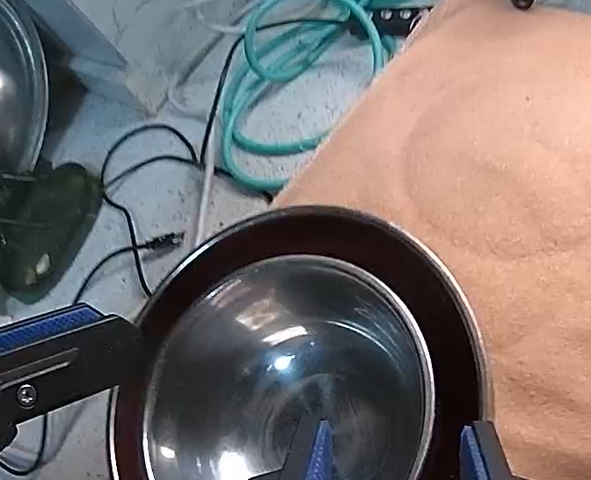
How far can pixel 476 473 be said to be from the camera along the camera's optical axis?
0.300ft

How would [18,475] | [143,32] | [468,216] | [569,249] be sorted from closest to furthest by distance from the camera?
[569,249]
[468,216]
[18,475]
[143,32]

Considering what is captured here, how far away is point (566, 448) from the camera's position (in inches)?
6.92

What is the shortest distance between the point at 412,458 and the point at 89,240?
0.356 m

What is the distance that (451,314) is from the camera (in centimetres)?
15.5

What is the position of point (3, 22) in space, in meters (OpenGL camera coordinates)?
(-0.313, 0.231, -0.478)

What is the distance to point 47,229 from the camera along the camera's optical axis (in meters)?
0.449

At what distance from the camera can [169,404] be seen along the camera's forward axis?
0.643 ft

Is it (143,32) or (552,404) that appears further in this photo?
(143,32)

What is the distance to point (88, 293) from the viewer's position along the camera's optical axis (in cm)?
39.9

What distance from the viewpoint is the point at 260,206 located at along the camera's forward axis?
35.4 cm

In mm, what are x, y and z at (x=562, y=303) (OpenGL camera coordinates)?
(109, -25, -203)

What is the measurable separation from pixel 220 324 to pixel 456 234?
114mm

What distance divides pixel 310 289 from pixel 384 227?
0.035 metres

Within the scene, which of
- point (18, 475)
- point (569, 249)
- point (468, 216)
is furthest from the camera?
point (18, 475)

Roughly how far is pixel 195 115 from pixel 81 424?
253mm

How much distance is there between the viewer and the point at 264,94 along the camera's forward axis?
1.347 ft

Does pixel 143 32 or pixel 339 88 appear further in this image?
pixel 143 32

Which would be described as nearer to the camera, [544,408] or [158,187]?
[544,408]

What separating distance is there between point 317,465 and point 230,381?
10.5 cm

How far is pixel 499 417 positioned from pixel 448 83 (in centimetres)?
18.3

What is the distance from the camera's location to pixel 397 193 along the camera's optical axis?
0.874ft

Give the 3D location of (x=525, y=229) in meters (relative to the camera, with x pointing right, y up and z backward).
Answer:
(0.101, 0.006, -0.226)
